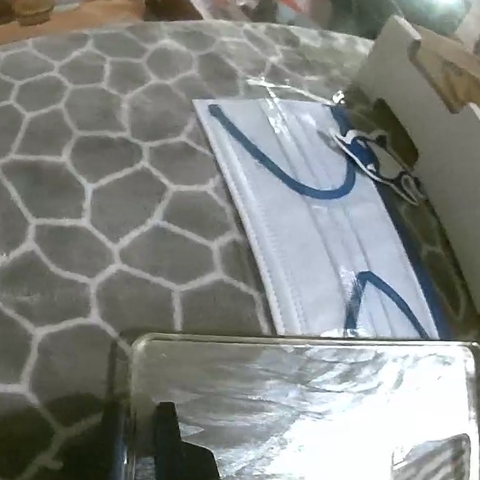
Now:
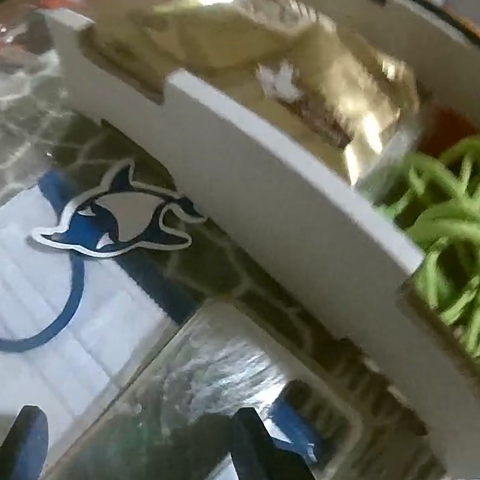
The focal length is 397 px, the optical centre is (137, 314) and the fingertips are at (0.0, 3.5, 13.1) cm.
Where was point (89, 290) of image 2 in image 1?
[356, 189]
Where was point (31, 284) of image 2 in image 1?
[318, 160]
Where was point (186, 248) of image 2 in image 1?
[413, 205]
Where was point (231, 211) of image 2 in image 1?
[456, 199]
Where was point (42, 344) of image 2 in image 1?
[319, 199]
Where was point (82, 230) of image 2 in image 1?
[358, 151]
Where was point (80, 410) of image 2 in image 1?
[337, 260]
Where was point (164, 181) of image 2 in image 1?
[407, 161]
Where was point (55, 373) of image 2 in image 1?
[324, 222]
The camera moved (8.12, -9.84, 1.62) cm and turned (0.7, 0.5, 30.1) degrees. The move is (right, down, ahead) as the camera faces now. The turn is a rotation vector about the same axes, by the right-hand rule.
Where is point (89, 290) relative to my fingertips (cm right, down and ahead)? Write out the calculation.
Same point in image 1: (356, 189)
Lens distortion: too large to triangulate
Depth ≈ 15.6 cm
Right of the camera = (x − centre x) × depth / focal length = (89 − 137) × 15.6 / 397 = -1.9 cm
Down from the camera = (y − centre y) × depth / focal length = (290 − 314) × 15.6 / 397 = -0.9 cm
From the fingertips = (right, down, depth) − fingertips = (-1.9, -0.9, 15.6) − (0.0, 3.5, 13.1) = (-1.9, -4.4, 2.5) cm
Between the fingers? no
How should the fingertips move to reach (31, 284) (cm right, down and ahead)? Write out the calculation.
Same point in image 1: (318, 160)
Lens distortion: too large to triangulate
Depth ≈ 15.9 cm
Right of the camera ≈ -4.4 cm
Down from the camera ≈ -1.3 cm
From the fingertips = (right, down, depth) − fingertips = (-4.4, -1.3, 15.9) − (0.0, 3.5, 13.1) = (-4.4, -4.8, 2.8) cm
Between the fingers? no
